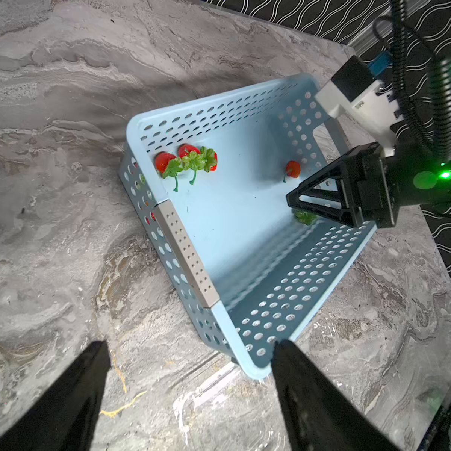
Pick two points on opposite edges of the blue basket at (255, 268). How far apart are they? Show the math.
Real size: about 21.3 cm
Opposite edges: (206, 97), (300, 332)
Size in the image = sqrt((300 - 206)^2 + (332 - 97)^2) = 253 px
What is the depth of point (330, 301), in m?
0.370
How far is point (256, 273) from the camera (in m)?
0.316
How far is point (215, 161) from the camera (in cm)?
30.5
